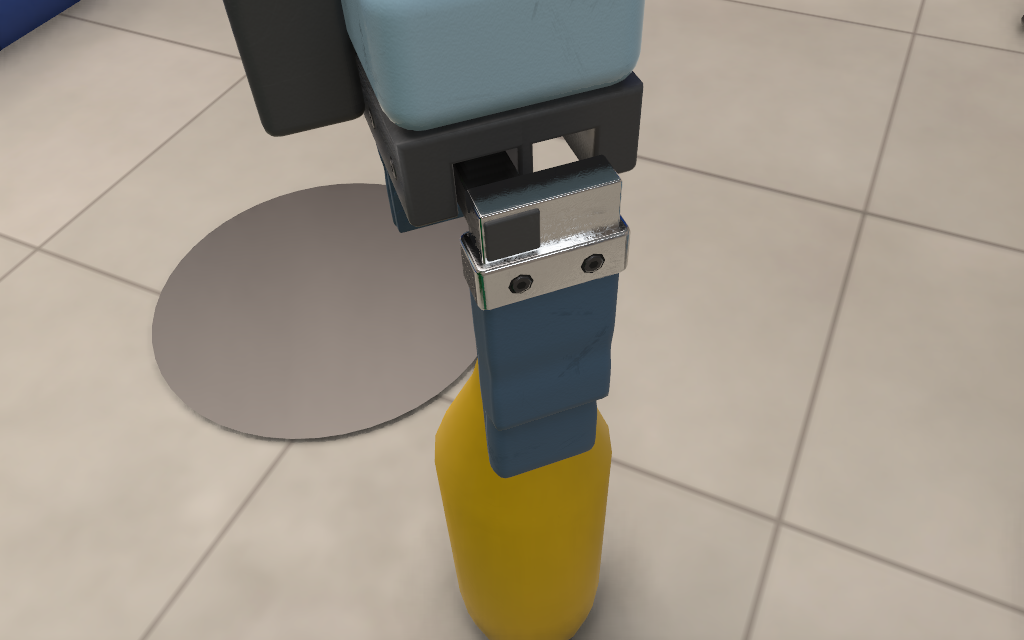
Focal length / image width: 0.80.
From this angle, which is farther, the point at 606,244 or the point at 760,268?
the point at 760,268

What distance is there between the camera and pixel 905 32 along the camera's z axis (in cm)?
84.2

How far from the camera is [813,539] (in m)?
0.48

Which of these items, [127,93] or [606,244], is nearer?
[606,244]

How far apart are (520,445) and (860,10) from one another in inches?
33.19

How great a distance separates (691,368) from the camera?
56.4 cm

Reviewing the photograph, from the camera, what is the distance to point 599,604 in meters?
0.46

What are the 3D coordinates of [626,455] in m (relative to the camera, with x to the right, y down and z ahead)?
(0.072, 0.086, 0.520)

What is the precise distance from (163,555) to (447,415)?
24.7 cm

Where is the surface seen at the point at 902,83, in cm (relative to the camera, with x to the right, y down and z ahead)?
(37.1, -22.5, 78.2)

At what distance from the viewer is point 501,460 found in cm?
21.1

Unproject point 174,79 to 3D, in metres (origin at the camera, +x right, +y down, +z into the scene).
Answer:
(-0.341, -0.243, 0.830)

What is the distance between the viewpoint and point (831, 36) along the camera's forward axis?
842 mm

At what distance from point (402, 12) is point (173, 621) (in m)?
0.43

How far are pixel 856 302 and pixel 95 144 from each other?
673 millimetres

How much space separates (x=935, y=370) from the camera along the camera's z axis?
21.87 inches

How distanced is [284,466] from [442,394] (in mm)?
112

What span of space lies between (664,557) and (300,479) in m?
0.23

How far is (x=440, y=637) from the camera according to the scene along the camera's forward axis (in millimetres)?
447

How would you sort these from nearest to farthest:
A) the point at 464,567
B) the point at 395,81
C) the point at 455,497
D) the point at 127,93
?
1. the point at 395,81
2. the point at 455,497
3. the point at 464,567
4. the point at 127,93

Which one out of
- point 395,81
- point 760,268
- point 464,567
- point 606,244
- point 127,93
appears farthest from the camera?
point 127,93

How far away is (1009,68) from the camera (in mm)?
792

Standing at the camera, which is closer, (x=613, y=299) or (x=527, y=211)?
(x=527, y=211)
